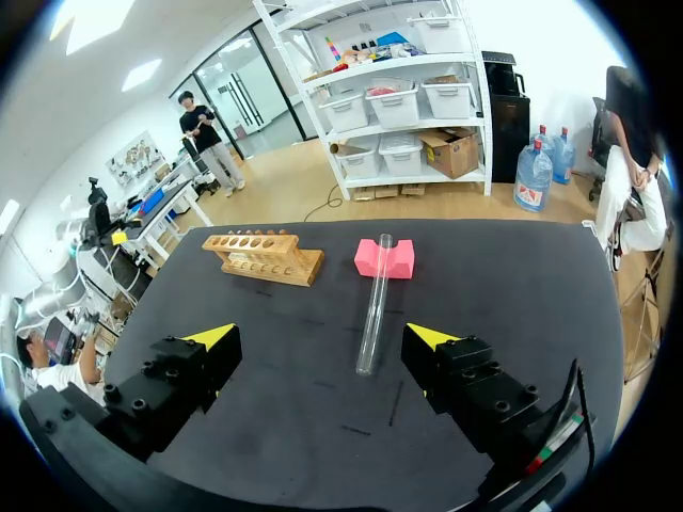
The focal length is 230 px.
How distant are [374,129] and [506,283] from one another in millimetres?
1334

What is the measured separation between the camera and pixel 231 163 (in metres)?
2.809

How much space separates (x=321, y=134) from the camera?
145.9cm

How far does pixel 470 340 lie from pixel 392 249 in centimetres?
25.7

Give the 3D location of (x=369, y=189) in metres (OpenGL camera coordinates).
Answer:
(0.344, 0.479, -1.771)

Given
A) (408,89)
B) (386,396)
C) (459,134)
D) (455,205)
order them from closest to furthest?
(386,396)
(408,89)
(459,134)
(455,205)

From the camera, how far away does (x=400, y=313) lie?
27.9cm

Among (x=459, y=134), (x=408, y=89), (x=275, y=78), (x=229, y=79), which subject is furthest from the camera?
(x=229, y=79)

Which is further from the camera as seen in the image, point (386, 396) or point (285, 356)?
point (285, 356)

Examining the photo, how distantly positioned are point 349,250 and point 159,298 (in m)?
0.563

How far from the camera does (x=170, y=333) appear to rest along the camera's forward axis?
1.320 feet

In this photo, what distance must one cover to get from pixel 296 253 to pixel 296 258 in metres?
0.036

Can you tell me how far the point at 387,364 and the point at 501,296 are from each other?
17.7 cm

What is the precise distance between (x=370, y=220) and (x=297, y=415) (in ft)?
1.156

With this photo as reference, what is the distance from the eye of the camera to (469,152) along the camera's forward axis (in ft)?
3.872

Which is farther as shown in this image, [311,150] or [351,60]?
[311,150]

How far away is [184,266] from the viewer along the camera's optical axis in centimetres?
57.8

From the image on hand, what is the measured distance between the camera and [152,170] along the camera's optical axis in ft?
11.506

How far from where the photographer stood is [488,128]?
965 mm

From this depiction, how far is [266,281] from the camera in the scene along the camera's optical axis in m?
0.411

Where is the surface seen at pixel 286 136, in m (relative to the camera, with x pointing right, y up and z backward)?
(-0.743, 2.047, -3.706)

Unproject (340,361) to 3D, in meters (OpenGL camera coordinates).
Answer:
(0.017, -0.144, -0.263)

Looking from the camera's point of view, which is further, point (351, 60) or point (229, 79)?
point (229, 79)
